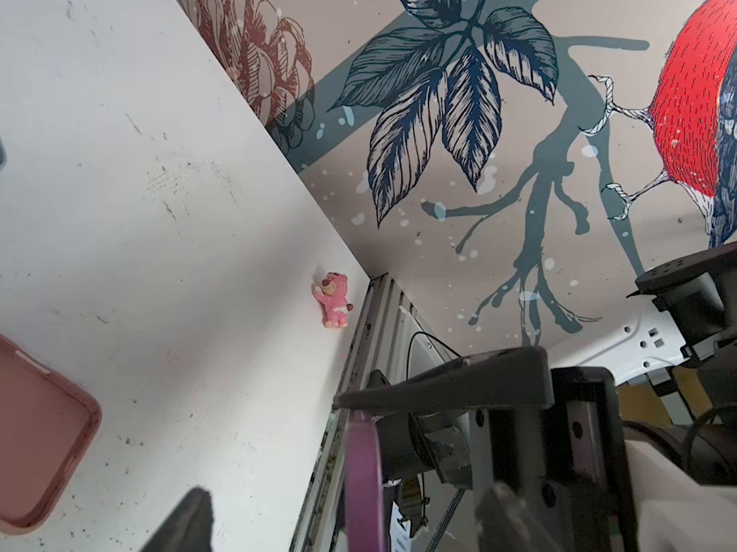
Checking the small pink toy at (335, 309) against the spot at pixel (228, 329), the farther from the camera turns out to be the small pink toy at (335, 309).
